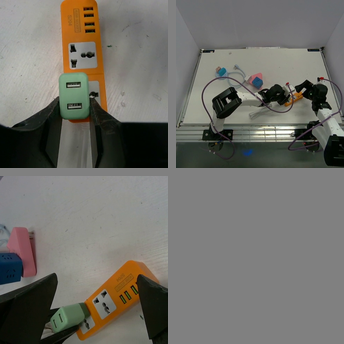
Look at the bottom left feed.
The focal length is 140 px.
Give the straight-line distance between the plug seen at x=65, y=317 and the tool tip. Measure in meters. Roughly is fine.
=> 0.08 m
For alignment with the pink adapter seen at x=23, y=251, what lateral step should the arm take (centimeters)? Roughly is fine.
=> left: 20 cm
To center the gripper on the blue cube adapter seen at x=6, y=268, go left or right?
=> left
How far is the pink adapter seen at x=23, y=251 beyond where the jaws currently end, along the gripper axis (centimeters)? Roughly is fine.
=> 16 cm
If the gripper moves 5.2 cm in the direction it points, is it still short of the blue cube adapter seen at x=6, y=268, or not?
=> yes
